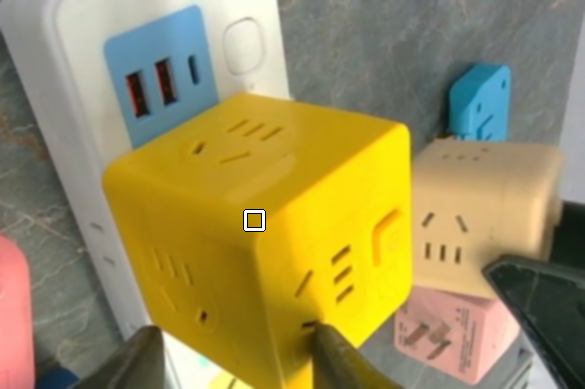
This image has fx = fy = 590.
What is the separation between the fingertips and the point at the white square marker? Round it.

Approximately 0.04 m

